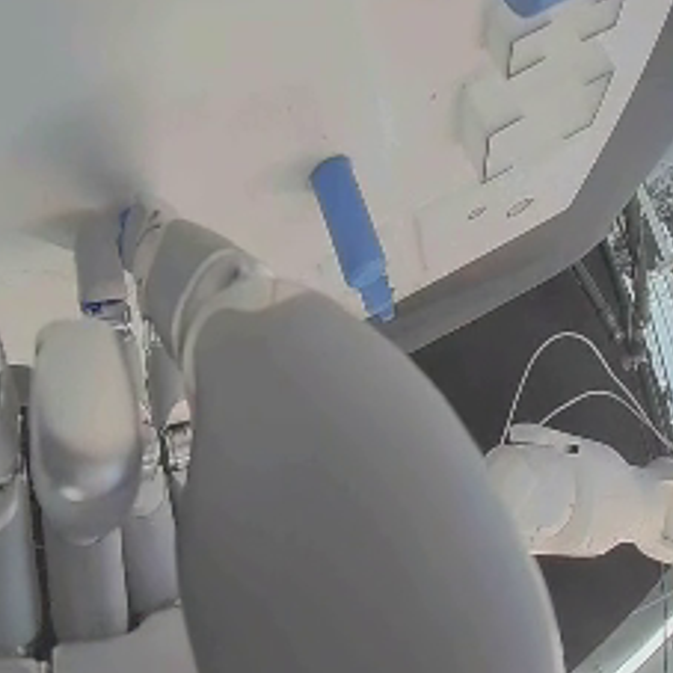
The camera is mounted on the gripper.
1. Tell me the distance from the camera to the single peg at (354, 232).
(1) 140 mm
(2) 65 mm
1
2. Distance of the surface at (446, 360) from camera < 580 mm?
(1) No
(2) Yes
1
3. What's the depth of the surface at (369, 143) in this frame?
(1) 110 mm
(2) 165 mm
2
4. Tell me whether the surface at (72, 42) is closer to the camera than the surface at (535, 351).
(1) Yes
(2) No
1
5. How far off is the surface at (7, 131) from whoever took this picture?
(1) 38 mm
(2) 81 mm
2
